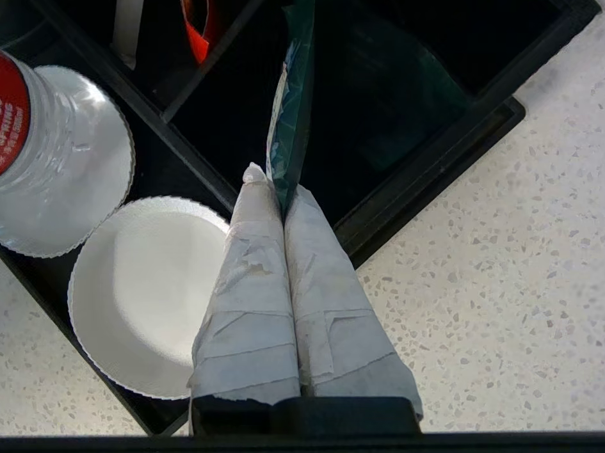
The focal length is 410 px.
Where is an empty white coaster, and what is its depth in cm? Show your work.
Pixel: (139, 294)
Edges: (118, 384), (164, 196)
Size in pixels = sqrt((164 - 118)**2 + (384 - 196)**2) = 194 px
Real size ~ 10.0 cm
Depth = focal length * real size / size in pixels = 410 * 10.0 / 194 = 21.1 cm
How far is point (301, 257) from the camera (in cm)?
9.2
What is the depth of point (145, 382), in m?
0.215
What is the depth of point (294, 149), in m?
0.114
